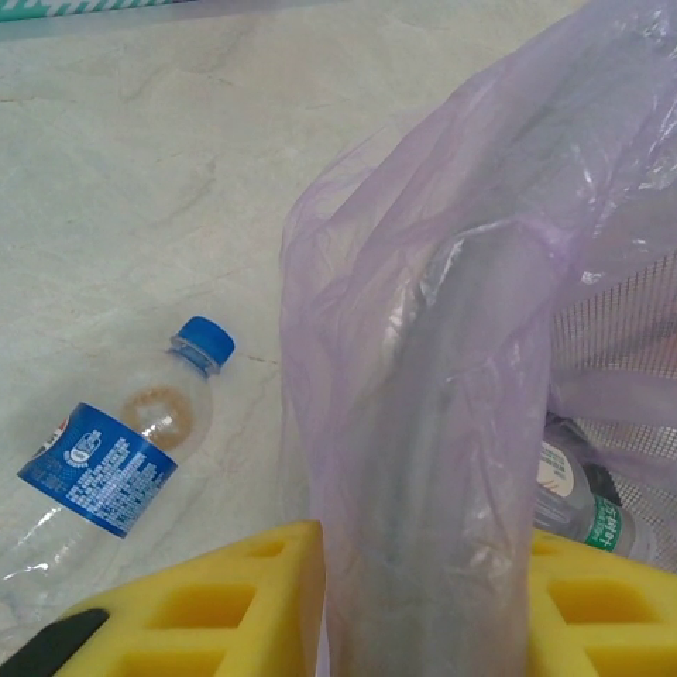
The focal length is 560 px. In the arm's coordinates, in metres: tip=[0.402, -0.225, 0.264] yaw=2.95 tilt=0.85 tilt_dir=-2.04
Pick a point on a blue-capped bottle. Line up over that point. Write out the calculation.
Blue-capped bottle: at (55, 522)
Where the gripper would land: (269, 546)
Offset right in the image ≈ -0.109 m
Offset up in the image ≈ 0.011 m
Image right, in the arm's axes = (cos(yaw), sin(yaw)) = (cos(2.95), sin(2.95)) = (-0.982, 0.190)
Image up, in the arm's axes = (-sin(yaw), cos(yaw)) = (-0.190, -0.982)
Move = offset right × image right + offset up × image up = -0.109 × (-0.982, 0.190) + 0.011 × (-0.190, -0.982) = (0.105, -0.032) m
Goal = tip + move = (0.402, -0.225) + (0.105, -0.032) = (0.507, -0.257) m
Distance to move = √(0.105² + (-0.032)²) = 0.110 m
Lined up before the move (within 0.02 m)? 0.110 ≥ 0.02, so no
